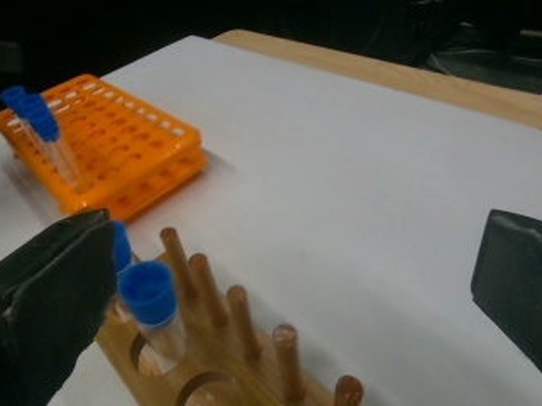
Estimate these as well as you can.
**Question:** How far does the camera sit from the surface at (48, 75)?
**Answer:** 91.8 cm

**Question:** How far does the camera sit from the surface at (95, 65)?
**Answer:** 101.5 cm

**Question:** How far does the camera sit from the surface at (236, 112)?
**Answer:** 42.8 cm

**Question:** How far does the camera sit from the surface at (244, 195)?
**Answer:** 32.4 cm

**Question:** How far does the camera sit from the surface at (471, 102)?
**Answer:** 42.1 cm

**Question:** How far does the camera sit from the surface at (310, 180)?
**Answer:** 32.8 cm

